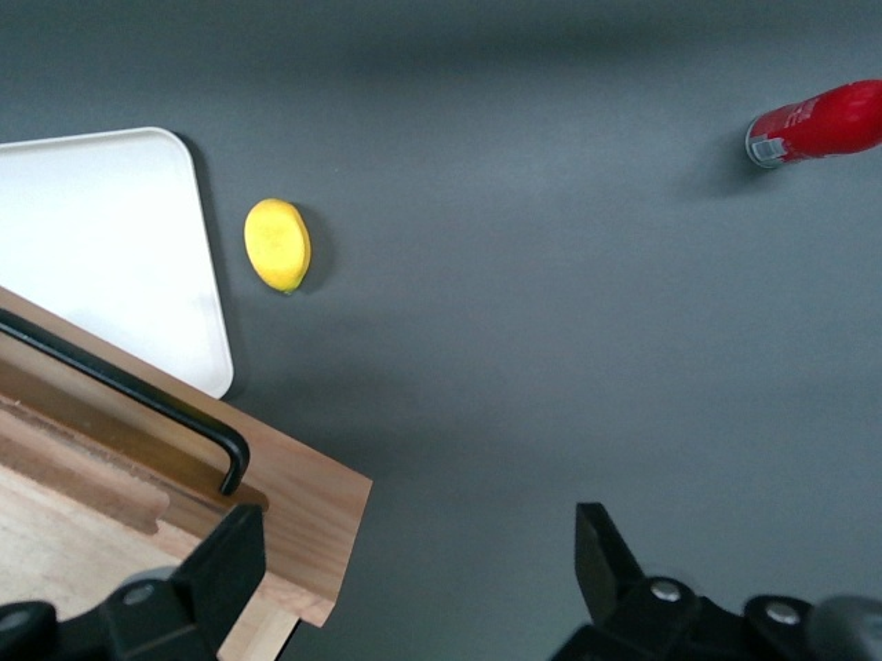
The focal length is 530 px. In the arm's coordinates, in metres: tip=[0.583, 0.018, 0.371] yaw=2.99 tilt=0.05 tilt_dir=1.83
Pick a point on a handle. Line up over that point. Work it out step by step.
Handle: at (218, 433)
Going straight down, the gripper lands at: (431, 316)
Offset right in the image ≈ -0.101 m
Offset up in the image ≈ -0.013 m
Image right, in the arm's axes = (cos(yaw), sin(yaw)) = (cos(2.99), sin(2.99)) = (-0.989, 0.151)
Image up, in the arm's axes = (-sin(yaw), cos(yaw)) = (-0.151, -0.989)
Move = offset right × image right + offset up × image up = -0.101 × (-0.989, 0.151) + (-0.013) × (-0.151, -0.989) = (0.102, -0.002) m
Goal = tip + move = (0.583, 0.018) + (0.102, -0.002) = (0.685, 0.016) m
Distance to move = √(0.102² + (-0.002)²) = 0.102 m
Lined up before the move (within 0.02 m)? 0.102 ≥ 0.02, so no
